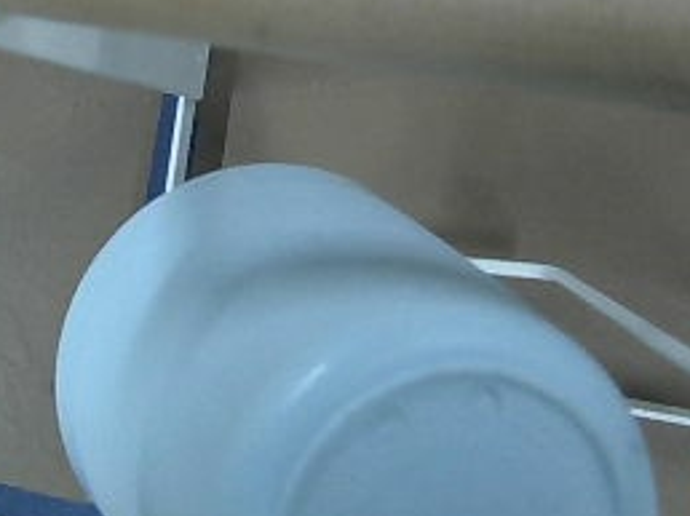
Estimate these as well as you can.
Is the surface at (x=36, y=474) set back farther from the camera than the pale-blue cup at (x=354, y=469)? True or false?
true
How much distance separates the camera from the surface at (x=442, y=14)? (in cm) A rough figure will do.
about 13 centimeters
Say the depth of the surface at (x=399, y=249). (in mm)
about 170 millimeters
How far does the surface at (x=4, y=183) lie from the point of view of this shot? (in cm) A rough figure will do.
about 31 centimeters
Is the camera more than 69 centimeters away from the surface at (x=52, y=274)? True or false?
false
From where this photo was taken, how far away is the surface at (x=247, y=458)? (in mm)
about 142 millimeters
